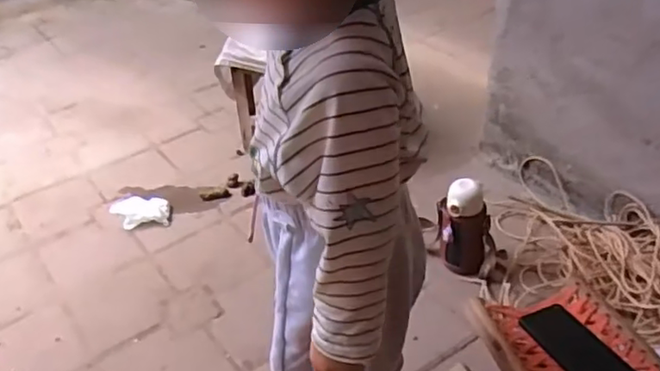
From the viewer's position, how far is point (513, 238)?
1398 millimetres

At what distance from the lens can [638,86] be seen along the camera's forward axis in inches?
48.48

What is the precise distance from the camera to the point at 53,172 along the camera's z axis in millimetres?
1687

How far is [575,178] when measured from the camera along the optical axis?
4.727 ft

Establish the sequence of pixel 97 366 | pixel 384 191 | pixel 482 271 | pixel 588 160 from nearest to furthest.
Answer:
pixel 384 191
pixel 97 366
pixel 482 271
pixel 588 160

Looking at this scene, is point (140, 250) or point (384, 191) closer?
point (384, 191)

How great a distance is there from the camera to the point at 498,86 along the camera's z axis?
58.95 inches

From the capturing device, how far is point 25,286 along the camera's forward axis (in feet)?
4.287

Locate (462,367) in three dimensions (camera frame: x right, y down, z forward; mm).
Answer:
(232, 321, 1074)

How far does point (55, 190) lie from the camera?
1611mm

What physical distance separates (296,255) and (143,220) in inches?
37.78

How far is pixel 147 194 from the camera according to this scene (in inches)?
62.56

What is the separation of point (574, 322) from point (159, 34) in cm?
196.3

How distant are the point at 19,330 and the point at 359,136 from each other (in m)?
1.025

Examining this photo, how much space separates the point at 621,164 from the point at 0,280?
138.0 cm

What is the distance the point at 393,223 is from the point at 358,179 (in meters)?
0.059

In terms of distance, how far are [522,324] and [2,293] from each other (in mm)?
1065

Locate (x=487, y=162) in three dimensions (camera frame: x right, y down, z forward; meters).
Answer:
(0.416, -0.061, 1.634)

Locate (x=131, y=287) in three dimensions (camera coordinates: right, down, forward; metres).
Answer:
(-0.431, 0.220, 1.302)

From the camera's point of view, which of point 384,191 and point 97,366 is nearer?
point 384,191

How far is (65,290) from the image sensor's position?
1291mm

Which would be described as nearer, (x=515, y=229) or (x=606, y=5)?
(x=606, y=5)

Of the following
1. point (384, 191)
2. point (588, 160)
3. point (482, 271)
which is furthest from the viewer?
point (588, 160)
